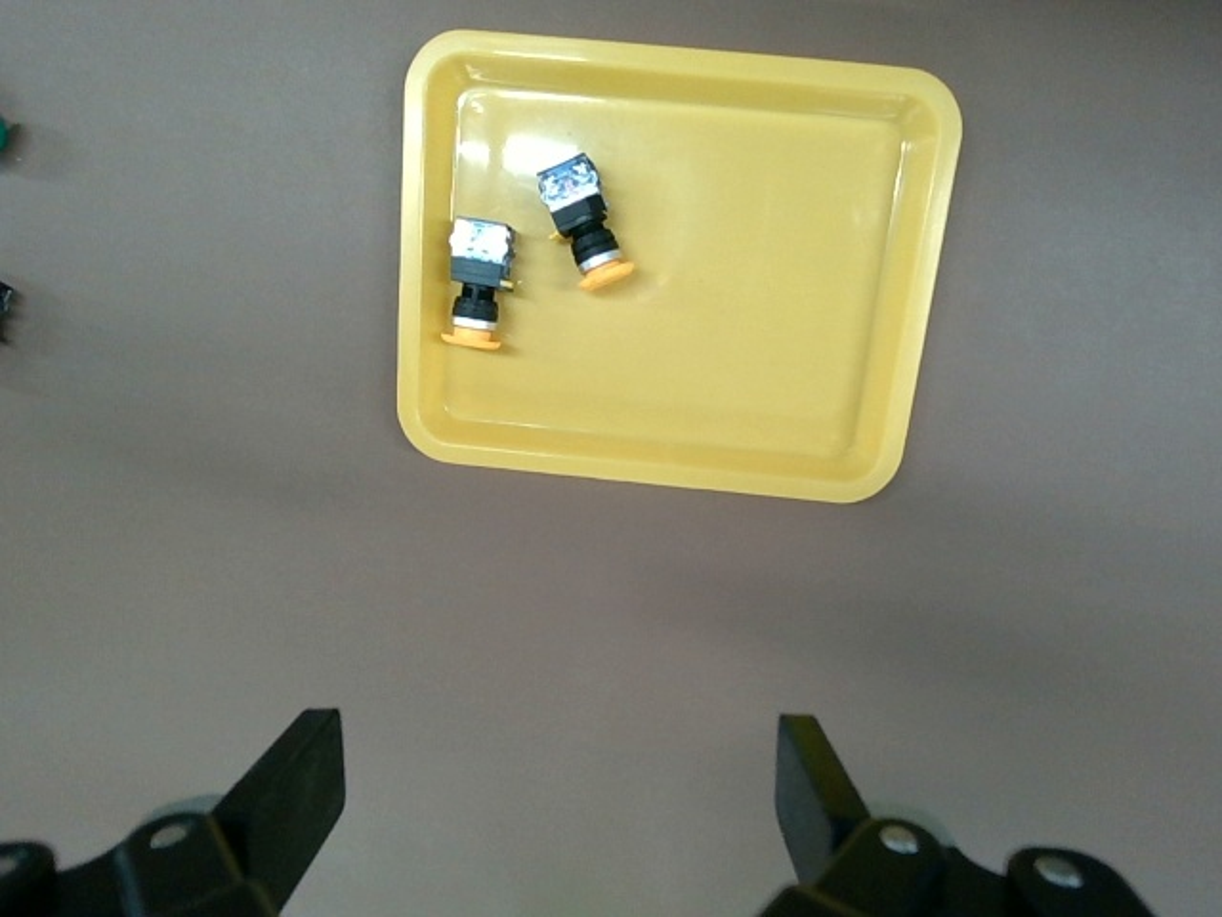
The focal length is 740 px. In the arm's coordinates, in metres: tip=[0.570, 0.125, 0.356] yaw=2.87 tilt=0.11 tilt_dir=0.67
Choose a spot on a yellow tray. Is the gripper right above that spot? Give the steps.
Yellow tray: at (778, 186)
Going straight down, the gripper lands at: (628, 444)
Error right in the picture ≈ 0.097 m
Error up in the picture ≈ 0.165 m
Picture right, in the arm's axes = (cos(yaw), sin(yaw)) = (cos(2.87), sin(2.87)) = (-0.963, 0.268)
Picture up, in the arm's axes = (-sin(yaw), cos(yaw)) = (-0.268, -0.963)
Move = error right · picture right + error up · picture up = 0.097 · (-0.963, 0.268) + 0.165 · (-0.268, -0.963) = (-0.138, -0.133) m
Target = tip + move = (0.570, 0.125) + (-0.138, -0.133) = (0.432, -0.008) m
Length of the move = √((-0.138)² + (-0.133)²) = 0.192 m
Lined up (within 0.02 m)? 0.192 ≥ 0.02, so no
